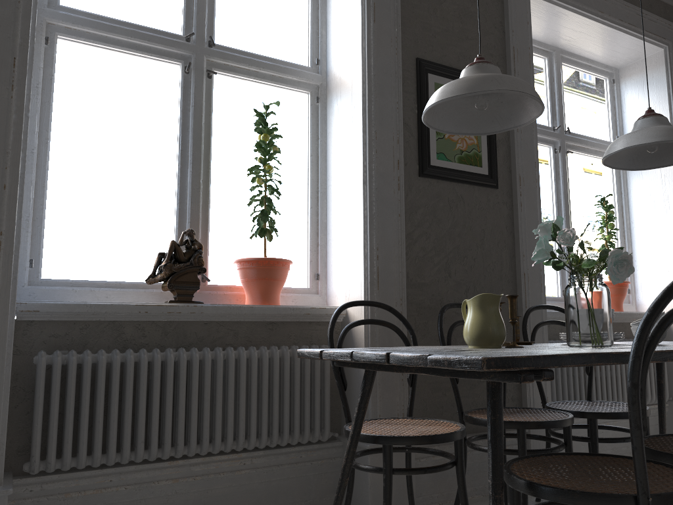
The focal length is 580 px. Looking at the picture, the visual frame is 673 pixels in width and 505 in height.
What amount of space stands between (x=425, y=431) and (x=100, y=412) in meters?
1.17

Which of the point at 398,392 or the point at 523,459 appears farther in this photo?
the point at 398,392

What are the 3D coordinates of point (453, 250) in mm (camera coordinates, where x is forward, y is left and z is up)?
(2921, -462, 8)

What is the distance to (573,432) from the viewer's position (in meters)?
3.47

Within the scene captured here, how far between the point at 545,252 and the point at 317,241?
1396mm

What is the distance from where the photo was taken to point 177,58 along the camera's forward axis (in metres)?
2.72

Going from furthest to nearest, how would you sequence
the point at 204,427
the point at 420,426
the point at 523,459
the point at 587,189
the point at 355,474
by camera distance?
the point at 587,189, the point at 355,474, the point at 204,427, the point at 420,426, the point at 523,459

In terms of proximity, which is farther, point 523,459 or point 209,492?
point 209,492

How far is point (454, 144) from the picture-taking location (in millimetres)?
3001

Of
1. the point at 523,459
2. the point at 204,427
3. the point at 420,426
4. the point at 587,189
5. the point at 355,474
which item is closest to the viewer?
the point at 523,459

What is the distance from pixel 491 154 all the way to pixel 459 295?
80 cm

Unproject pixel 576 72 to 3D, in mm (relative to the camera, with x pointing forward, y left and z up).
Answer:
(9949, -3665, 3072)

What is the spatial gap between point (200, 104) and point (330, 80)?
71cm

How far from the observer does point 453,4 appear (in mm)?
3131

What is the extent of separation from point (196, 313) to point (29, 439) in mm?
726

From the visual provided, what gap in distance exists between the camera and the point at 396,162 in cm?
277

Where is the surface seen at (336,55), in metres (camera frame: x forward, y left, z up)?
(3.01, 0.13, 1.02)

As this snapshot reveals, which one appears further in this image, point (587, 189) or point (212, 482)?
point (587, 189)

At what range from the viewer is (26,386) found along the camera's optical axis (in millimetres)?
2098

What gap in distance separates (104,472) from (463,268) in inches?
71.4

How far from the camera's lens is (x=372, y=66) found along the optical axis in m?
2.77

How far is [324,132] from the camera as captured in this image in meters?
3.05

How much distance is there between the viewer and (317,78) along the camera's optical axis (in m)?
3.07
